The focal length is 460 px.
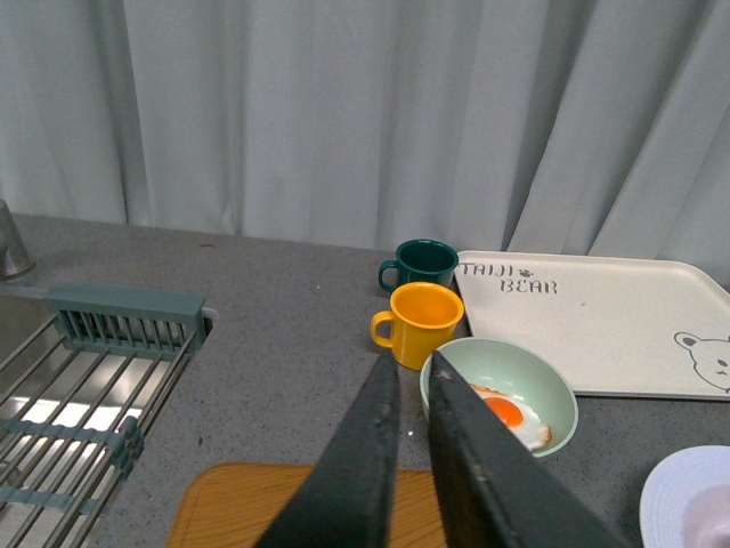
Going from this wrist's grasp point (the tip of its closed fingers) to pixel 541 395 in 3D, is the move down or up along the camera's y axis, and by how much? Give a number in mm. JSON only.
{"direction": "down", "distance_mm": 89}

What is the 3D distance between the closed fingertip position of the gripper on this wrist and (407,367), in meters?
0.397

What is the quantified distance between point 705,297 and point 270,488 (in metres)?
0.631

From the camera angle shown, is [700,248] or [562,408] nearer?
[562,408]

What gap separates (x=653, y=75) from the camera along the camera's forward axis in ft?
1.793

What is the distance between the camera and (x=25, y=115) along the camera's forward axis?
0.634 m

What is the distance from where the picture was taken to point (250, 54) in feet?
1.850

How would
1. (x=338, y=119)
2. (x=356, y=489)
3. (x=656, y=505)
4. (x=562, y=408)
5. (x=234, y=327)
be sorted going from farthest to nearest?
(x=338, y=119) → (x=234, y=327) → (x=562, y=408) → (x=656, y=505) → (x=356, y=489)

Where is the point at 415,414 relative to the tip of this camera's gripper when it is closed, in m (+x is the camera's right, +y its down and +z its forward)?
(0.040, 0.111, 0.337)

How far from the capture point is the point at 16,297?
0.588m

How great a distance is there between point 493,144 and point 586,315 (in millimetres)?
253

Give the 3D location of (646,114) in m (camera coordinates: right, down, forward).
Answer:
(0.358, -0.210, 0.572)

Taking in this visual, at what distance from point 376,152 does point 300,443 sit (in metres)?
0.389

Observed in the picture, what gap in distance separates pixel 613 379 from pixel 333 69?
48.8 cm

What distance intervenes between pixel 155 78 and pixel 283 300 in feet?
1.080

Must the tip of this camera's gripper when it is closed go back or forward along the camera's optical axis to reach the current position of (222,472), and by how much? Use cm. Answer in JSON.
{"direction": "forward", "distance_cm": 26.5}

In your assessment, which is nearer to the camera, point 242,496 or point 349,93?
point 242,496

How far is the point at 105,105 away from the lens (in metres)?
0.630

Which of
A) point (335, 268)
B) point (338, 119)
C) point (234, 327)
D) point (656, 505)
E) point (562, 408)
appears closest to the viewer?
point (656, 505)

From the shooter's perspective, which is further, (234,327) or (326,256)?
(326,256)

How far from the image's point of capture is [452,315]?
481 millimetres

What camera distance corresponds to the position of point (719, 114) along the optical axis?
541mm

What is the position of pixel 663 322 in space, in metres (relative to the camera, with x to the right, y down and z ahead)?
(0.384, 0.054, 0.579)

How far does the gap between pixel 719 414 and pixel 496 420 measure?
0.530 metres

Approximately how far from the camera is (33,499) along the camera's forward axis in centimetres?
40.8

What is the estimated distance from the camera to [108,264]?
637mm

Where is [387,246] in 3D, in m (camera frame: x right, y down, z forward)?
(0.036, -0.053, 0.705)
